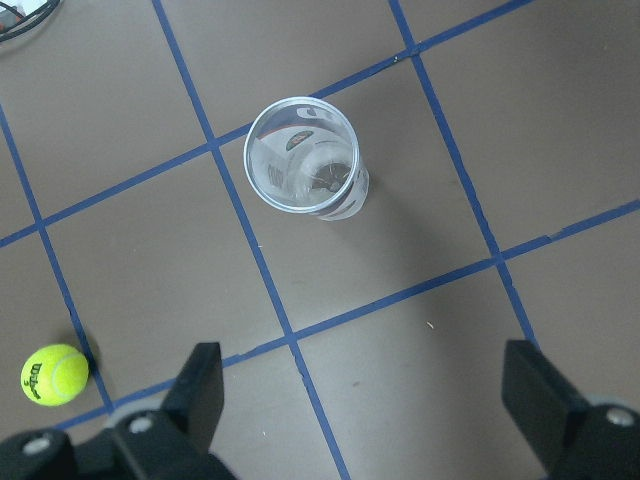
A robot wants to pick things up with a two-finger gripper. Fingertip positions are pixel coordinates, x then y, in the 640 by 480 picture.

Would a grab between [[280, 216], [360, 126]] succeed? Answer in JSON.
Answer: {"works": true}

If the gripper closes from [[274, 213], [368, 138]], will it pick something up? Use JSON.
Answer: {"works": true}

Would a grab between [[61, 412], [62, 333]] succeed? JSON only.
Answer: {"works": true}

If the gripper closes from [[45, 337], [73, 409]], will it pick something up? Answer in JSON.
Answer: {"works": true}

